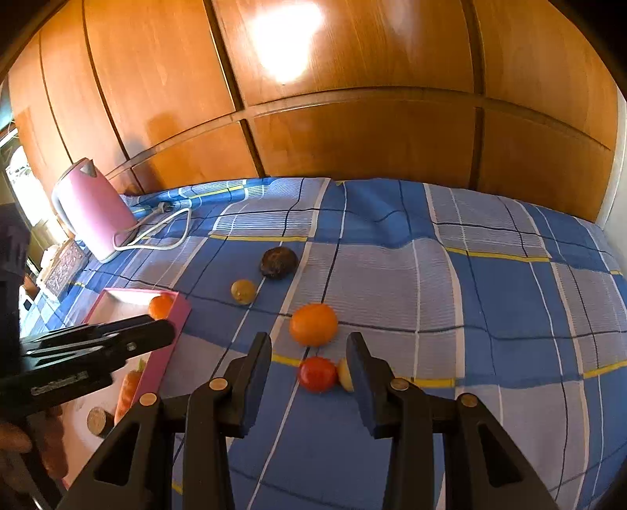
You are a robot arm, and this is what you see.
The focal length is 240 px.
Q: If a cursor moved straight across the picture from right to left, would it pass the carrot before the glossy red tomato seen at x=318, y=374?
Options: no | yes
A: no
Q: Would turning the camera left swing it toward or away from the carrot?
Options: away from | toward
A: toward
